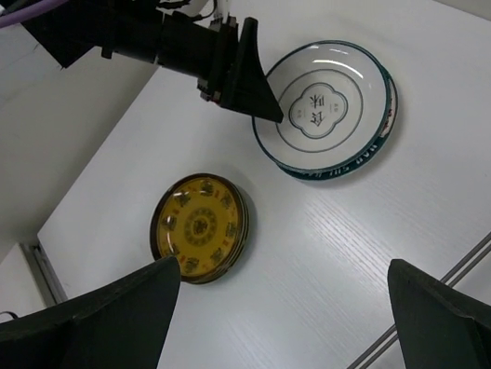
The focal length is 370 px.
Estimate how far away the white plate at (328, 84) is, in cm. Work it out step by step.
Real size ≈ 17.3 cm
Opposite edges: (303, 169), (344, 42)
Size in the image = √((344 − 303)² + (169 − 42)²) = 133 px
Distance from the camera = focal length × real size / size in the image = 370 × 17.3 / 133 = 48.1 cm
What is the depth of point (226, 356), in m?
0.461
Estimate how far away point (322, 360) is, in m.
0.408
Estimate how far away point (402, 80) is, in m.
0.450
